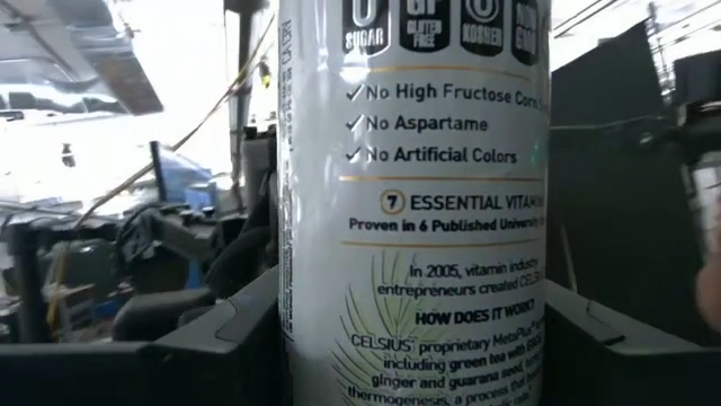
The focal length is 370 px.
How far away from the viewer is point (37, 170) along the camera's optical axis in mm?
3760

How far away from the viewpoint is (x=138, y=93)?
3.311 m

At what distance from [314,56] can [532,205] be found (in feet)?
0.145

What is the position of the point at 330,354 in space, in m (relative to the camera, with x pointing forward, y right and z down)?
(0.060, -0.005, 0.024)

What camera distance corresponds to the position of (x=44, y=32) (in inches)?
107.03

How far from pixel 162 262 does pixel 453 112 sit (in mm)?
512

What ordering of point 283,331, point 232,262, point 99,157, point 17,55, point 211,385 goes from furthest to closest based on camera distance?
point 99,157, point 17,55, point 232,262, point 283,331, point 211,385

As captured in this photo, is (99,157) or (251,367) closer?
(251,367)

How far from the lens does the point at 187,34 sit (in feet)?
9.680

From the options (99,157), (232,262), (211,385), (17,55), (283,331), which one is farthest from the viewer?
(99,157)

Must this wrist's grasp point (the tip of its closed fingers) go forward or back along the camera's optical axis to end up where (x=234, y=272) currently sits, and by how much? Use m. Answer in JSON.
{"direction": "forward", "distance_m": 0.166}

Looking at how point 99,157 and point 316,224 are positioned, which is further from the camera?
point 99,157

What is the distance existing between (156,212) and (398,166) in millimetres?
468

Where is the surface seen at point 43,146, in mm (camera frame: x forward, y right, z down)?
(3626, -3221, -605)

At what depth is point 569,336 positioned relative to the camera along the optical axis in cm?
6.5

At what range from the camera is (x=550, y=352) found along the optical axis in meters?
0.070

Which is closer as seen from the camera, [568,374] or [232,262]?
[568,374]

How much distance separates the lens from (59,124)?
139.56 inches

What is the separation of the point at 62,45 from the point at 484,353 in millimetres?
3883

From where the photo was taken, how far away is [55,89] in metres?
3.098

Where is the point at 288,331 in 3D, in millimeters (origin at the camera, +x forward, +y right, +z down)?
(67, -14, 23)

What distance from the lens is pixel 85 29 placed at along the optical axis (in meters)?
2.607

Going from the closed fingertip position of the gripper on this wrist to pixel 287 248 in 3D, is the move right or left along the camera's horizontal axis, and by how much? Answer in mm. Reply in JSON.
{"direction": "left", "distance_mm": 24}

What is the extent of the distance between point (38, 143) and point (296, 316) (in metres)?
4.831

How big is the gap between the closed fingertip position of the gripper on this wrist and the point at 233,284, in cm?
20.9

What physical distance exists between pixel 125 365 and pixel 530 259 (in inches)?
2.32

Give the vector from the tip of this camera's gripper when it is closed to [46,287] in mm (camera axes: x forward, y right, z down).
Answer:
(799, -809, 184)
